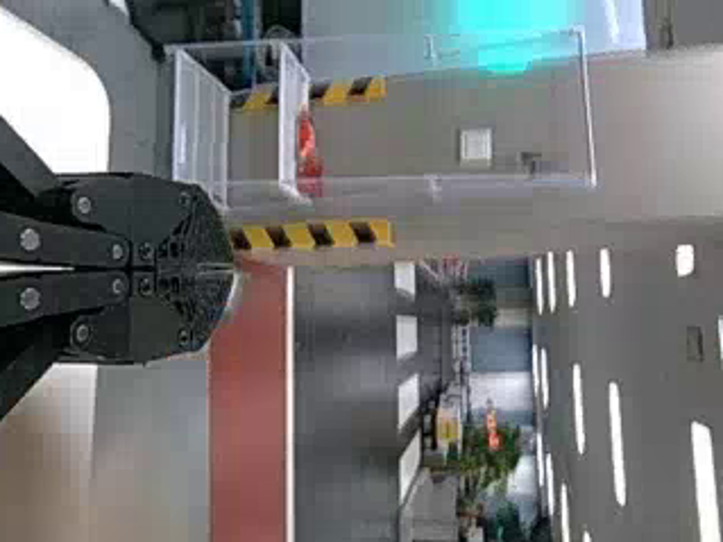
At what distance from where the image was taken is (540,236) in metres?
2.079

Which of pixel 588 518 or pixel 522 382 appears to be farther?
pixel 522 382

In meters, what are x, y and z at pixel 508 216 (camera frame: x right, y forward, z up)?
(0.582, 1.897, 0.215)

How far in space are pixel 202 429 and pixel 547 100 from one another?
6.424ft

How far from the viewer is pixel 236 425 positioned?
2.382 m

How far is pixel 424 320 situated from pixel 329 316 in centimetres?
610.5

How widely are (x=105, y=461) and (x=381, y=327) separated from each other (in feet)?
14.198

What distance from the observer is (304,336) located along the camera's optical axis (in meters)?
3.302

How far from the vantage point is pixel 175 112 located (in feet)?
6.193

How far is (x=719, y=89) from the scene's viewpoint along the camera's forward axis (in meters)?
1.750

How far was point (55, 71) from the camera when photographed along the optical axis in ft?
1.513

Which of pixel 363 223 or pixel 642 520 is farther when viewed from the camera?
pixel 642 520

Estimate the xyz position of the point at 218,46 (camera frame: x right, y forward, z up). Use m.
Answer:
(-0.581, 2.041, 0.920)

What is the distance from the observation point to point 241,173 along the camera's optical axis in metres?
2.245

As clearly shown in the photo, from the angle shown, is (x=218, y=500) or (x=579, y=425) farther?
(x=579, y=425)

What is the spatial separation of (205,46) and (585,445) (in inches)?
305.67

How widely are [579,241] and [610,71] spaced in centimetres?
72.8

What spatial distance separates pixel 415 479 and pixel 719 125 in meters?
7.179

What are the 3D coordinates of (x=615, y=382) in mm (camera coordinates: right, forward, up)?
(3062, 5696, -1341)

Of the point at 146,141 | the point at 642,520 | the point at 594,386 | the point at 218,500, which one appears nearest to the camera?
the point at 146,141

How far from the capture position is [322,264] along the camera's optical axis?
2757mm

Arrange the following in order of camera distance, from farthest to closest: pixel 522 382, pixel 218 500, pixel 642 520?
pixel 522 382 → pixel 642 520 → pixel 218 500

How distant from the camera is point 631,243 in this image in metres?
2.263
